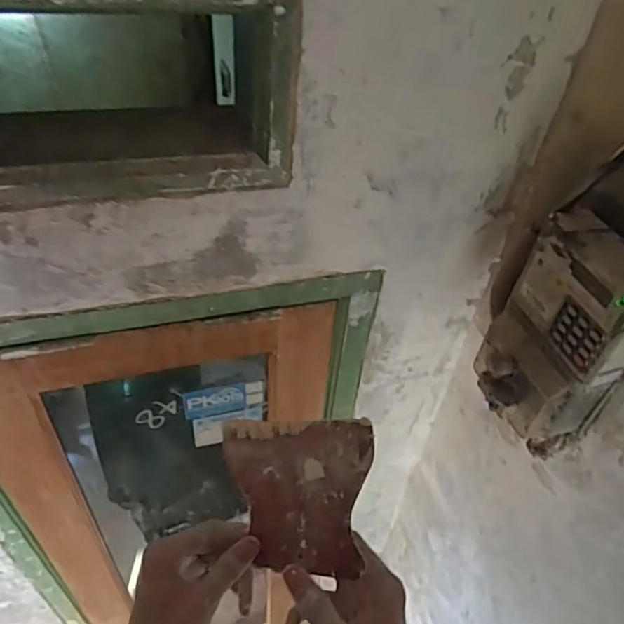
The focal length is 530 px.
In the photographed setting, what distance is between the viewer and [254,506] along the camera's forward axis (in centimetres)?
38.8

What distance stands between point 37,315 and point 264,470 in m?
0.256

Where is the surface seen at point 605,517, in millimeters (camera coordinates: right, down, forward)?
(277, 193, 499)

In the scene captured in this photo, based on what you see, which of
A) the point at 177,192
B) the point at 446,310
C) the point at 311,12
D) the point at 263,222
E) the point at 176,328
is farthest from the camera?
the point at 446,310

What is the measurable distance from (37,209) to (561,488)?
1.828 feet

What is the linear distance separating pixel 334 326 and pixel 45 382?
30.8cm

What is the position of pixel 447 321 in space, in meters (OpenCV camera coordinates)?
(0.168, 0.012, 0.657)

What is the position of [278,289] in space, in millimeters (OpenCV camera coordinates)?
(-34, -23, 539)

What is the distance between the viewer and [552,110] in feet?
1.533

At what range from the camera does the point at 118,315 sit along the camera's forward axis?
502 millimetres

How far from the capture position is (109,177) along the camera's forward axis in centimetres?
40.4

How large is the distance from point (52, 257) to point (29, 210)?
0.146ft

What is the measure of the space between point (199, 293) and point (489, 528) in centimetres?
50.3

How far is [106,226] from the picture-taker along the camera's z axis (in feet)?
1.412

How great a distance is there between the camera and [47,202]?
40.4 cm

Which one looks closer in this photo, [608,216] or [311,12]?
[311,12]

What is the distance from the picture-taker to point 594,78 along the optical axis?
42.7cm

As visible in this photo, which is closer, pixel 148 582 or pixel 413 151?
pixel 148 582

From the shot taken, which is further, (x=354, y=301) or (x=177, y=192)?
(x=354, y=301)

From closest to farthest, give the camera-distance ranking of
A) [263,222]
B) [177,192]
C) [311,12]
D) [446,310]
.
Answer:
[311,12] < [177,192] < [263,222] < [446,310]

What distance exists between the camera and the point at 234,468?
1.301 feet

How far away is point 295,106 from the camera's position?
0.403m

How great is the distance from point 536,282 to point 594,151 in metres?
0.118
